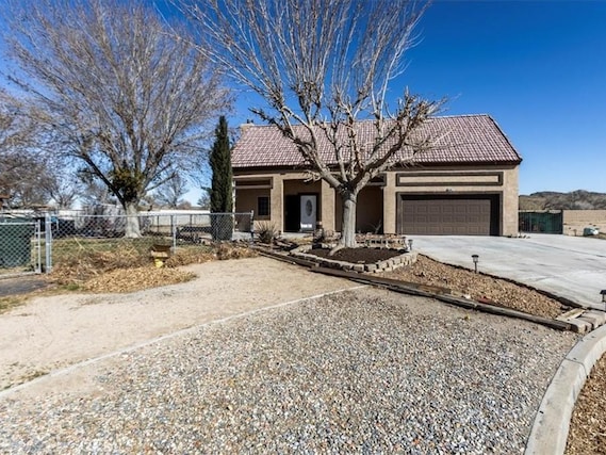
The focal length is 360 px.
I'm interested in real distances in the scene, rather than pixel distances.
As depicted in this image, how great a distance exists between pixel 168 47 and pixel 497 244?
1675 cm

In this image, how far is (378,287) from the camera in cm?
655

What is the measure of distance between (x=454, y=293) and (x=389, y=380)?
10.3 ft

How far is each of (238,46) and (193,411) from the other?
29.2 feet

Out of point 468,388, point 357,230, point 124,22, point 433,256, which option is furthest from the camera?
point 357,230

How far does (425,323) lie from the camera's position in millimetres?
4600

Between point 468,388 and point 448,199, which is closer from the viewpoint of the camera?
point 468,388

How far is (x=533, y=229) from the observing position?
23101mm

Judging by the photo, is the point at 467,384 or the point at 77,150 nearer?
the point at 467,384

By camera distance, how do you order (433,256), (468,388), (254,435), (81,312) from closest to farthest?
1. (254,435)
2. (468,388)
3. (81,312)
4. (433,256)

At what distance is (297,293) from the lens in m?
6.29

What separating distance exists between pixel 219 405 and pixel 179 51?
17.5 meters

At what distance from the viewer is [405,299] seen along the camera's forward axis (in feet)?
18.7

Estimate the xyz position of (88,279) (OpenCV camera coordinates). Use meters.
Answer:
(-4.39, 1.07, 7.60)

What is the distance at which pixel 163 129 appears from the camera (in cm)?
1748

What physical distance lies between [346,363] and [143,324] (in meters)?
2.79

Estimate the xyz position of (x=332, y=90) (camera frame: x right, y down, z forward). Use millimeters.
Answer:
(800, -3641, 9580)

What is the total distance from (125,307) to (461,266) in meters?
7.08

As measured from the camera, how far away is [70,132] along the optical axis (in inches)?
653

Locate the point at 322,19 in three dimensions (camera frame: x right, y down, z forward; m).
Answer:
(0.47, -5.05, 8.79)

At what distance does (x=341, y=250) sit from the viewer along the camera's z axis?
9.70 metres

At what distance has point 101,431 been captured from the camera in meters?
2.45

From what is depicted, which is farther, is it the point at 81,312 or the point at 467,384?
the point at 81,312
